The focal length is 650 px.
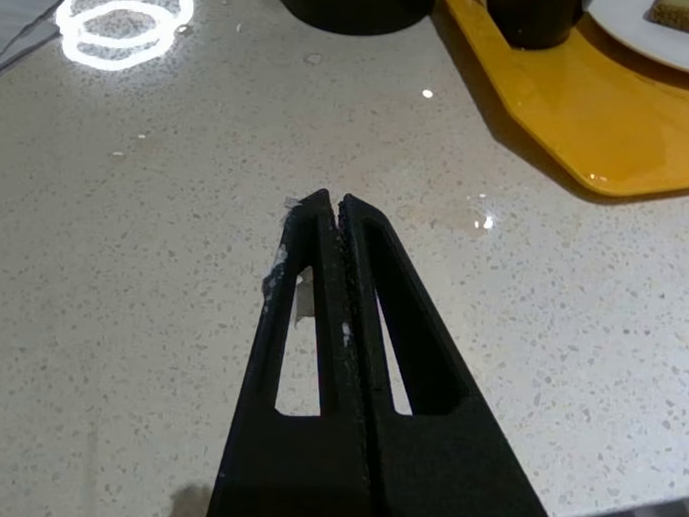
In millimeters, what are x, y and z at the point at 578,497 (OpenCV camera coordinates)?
(109, 112, 319)

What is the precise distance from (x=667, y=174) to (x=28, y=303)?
0.411m

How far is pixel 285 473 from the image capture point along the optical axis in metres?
0.079

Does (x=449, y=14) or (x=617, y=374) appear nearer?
(x=617, y=374)

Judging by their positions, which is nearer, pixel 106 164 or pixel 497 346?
pixel 497 346

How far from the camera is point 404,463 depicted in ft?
0.269

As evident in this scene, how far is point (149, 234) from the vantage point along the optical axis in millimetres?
385

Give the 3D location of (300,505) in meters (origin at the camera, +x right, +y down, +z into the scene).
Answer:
(-0.005, 0.029, 0.076)

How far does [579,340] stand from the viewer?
367 mm

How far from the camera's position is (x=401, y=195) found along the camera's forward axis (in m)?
0.418

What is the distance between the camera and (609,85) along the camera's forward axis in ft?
1.642

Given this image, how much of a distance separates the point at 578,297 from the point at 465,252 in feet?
0.220

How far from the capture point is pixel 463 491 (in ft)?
0.261

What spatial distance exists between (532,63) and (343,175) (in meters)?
0.192

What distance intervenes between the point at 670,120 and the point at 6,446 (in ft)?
1.556

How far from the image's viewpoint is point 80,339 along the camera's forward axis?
1.116 feet

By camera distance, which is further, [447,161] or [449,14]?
[449,14]

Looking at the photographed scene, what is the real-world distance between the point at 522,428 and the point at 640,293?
11.5 cm

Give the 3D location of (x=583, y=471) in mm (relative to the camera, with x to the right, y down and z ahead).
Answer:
(113, 102, 327)

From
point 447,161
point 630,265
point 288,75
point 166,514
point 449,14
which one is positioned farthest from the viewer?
point 449,14

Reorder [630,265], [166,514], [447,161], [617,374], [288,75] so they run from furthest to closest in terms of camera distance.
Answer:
[288,75], [447,161], [630,265], [617,374], [166,514]

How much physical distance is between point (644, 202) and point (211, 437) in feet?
1.004

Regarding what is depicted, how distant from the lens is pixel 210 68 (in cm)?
48.7
